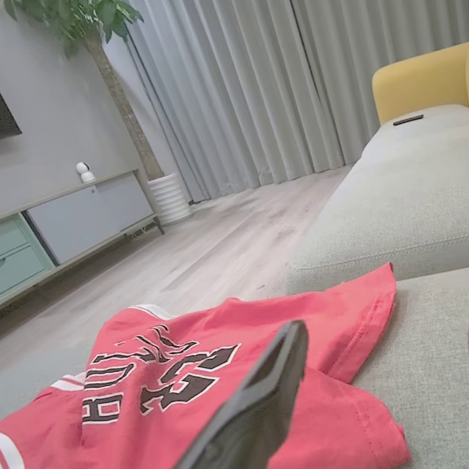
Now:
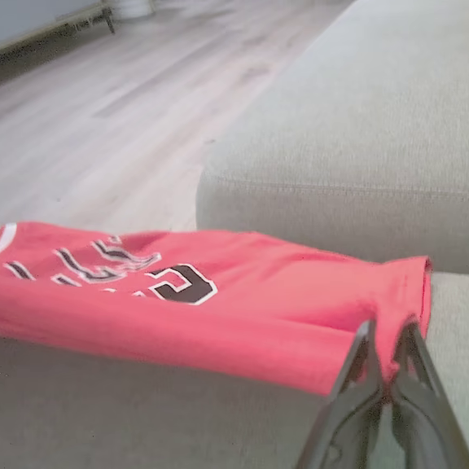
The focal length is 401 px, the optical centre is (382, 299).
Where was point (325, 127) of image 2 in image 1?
[366, 223]
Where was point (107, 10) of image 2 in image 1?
[156, 218]
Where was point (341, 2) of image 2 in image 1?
[339, 173]
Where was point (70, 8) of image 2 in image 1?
[129, 222]
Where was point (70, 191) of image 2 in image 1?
hidden
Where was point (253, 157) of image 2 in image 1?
[323, 251]
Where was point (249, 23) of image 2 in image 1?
[270, 203]
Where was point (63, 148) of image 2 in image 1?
hidden
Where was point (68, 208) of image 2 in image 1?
hidden
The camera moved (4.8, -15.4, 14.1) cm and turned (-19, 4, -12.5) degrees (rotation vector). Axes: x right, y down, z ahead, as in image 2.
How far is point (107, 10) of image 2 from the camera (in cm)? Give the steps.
Same point in image 1: (156, 218)
Lens distortion: too large to triangulate
Depth ≈ 233.5 cm
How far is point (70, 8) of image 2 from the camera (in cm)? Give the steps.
Same point in image 1: (129, 222)
Lens distortion: too large to triangulate
Depth ≈ 205.5 cm
